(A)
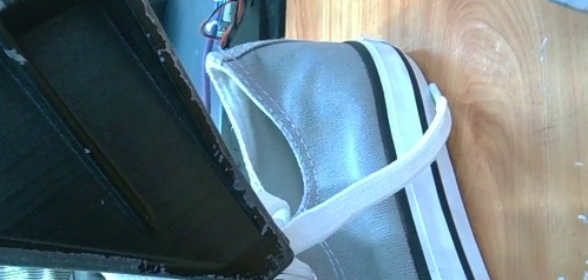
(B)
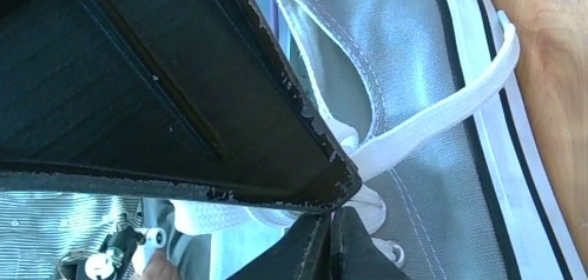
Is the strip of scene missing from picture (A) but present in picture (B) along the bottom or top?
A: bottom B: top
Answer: A
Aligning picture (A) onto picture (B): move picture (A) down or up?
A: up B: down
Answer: A
